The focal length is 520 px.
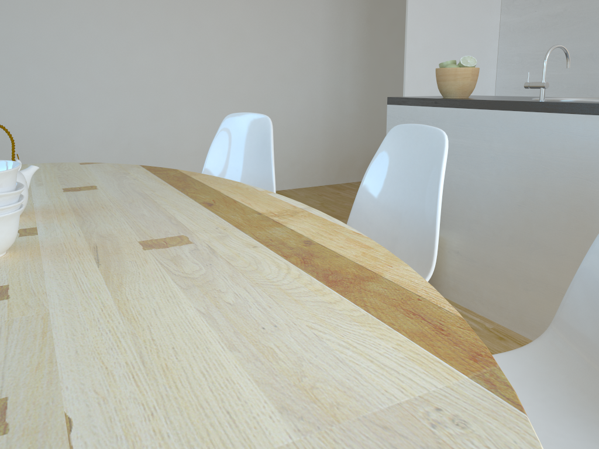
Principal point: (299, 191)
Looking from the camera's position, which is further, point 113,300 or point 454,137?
point 454,137

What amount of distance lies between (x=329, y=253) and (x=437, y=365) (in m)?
0.38

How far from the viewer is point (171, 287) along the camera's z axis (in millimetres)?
764

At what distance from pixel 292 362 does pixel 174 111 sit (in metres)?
4.13

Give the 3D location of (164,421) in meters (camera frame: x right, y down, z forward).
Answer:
(-0.12, 0.20, 0.46)

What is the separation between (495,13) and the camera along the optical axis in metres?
4.18

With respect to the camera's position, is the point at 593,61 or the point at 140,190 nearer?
the point at 140,190

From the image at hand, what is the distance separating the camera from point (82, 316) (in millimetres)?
669

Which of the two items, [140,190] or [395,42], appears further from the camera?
[395,42]

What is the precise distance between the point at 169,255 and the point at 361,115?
4.64 m

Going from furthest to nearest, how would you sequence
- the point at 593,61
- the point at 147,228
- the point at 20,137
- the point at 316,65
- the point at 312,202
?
the point at 316,65 > the point at 312,202 > the point at 20,137 > the point at 593,61 > the point at 147,228

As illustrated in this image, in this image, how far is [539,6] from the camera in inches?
153

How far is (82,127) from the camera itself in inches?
163

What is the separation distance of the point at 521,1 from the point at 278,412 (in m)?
4.30

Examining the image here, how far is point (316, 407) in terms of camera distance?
48 centimetres

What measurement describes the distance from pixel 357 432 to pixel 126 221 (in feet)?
2.70

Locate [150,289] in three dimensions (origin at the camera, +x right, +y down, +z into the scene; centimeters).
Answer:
(-22, 14, 76)

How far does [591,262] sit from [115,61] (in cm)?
394

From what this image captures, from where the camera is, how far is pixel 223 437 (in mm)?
439

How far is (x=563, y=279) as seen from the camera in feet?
6.36

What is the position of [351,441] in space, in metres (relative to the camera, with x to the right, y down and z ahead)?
(0.04, 0.21, 0.43)

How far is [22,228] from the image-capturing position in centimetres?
108

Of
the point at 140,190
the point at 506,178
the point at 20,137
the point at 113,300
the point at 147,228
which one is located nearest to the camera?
the point at 113,300
